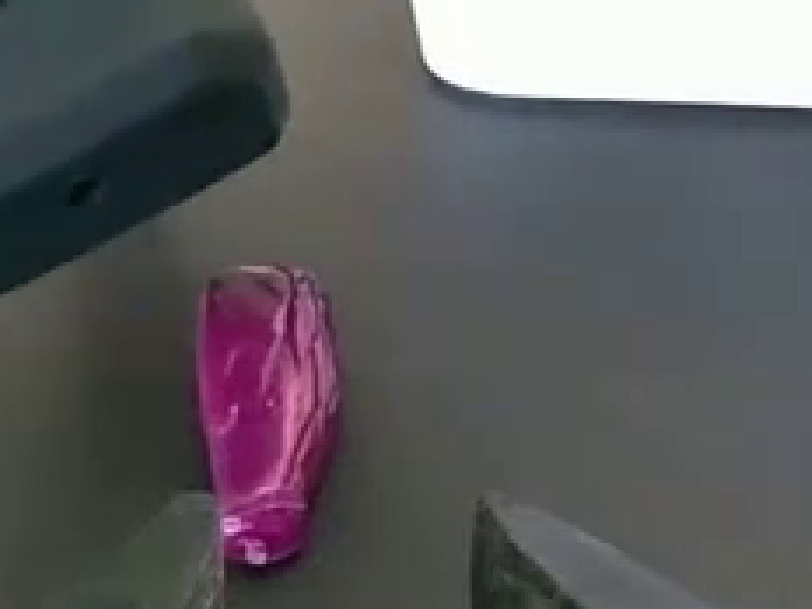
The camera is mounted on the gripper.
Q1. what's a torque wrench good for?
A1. It tightens a bolt or nut to a set torque so it isn't left too loose or overtightened.

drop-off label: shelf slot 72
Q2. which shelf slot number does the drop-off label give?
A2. The label gives shelf slot 72.

Q3. Quick one: is the tiny purple eggplant at 274,414 under 9 millimeters wide? Format: JSON
A3. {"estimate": false}

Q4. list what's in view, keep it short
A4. Shiny magenta bottle-shaped item, dark block-like object, white object, gripper fingertips, dark grey surface.

Q5. Depth estimate for the tiny purple eggplant at 274,414, please. Answer in millimeters. Format: JSON
A5. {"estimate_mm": 159}

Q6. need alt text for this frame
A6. A glossy magenta item on a dark grey surface, seen from above a gripper's fingertips.

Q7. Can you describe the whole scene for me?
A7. A shiny magenta item, shaped a bit like a small bottle, lies on a plain dark grey surface. A dark object with a small hole in its side comes in at the top left, and a bright white object with a rounded corner sits at the top right. Two gripper fingertips poke in along the bottom edge.

